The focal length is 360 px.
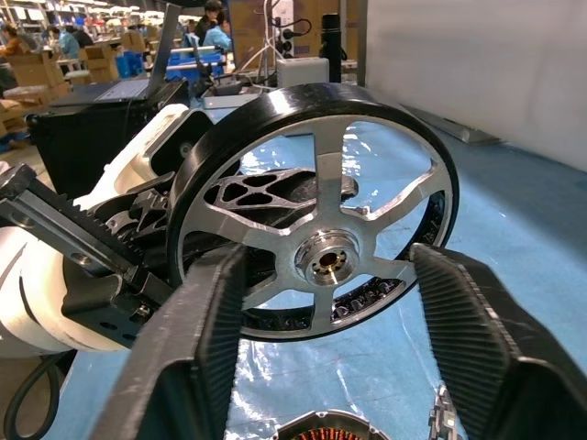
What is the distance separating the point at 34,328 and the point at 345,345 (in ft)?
0.845

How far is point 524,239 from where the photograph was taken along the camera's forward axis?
0.474 meters

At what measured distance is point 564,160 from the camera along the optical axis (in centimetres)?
67.2

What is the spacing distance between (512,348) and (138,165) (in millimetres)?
150

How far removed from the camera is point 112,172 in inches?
6.29

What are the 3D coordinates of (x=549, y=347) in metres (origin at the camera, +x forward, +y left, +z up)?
(0.062, -0.046, -0.022)

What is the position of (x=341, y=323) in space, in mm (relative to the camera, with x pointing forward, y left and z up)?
(126, -19, -36)

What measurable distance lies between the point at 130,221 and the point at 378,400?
0.246m

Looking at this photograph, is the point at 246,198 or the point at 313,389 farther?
the point at 313,389

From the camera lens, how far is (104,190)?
152mm

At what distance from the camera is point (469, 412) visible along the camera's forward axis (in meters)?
0.072

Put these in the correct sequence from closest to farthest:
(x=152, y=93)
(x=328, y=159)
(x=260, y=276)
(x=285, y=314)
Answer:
(x=328, y=159) < (x=260, y=276) < (x=285, y=314) < (x=152, y=93)

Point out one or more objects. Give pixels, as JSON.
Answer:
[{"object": "rotor", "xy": [315, 184]}]

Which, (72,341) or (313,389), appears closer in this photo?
(72,341)

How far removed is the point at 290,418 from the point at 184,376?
24.7cm

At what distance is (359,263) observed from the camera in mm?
110

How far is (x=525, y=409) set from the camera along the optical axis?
0.062m

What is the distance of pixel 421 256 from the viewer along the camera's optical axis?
9.3 centimetres
